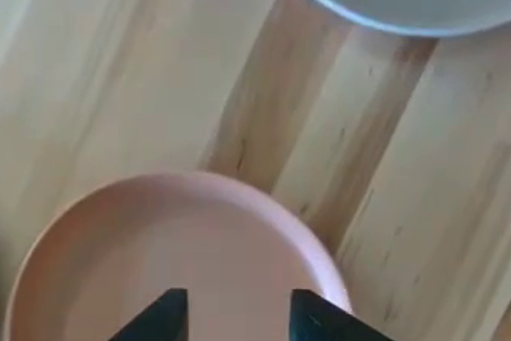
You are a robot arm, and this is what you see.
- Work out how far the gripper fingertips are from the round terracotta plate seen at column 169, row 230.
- 17.9 centimetres
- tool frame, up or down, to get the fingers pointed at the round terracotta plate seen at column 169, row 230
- down
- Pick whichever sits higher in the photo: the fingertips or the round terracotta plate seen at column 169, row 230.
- the round terracotta plate seen at column 169, row 230
